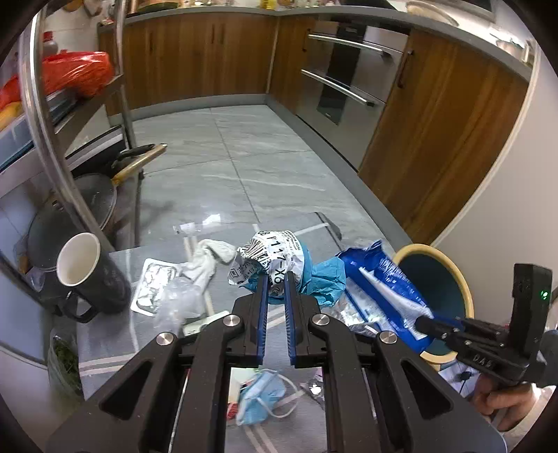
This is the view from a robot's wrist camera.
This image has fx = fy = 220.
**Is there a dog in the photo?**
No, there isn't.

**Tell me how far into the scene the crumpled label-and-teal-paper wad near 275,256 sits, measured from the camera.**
12.3 cm.

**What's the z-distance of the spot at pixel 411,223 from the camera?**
62.1 cm.

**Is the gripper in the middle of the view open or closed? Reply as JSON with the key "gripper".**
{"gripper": "closed"}

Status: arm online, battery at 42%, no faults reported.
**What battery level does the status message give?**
The battery is at 42%.

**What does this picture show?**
A robot gripper holds a crumpled wad of printed and teal material above a kitchen floor scattered with litter, with wooden cabinets behind and a second black gripper holding a blue wrapper at the right.

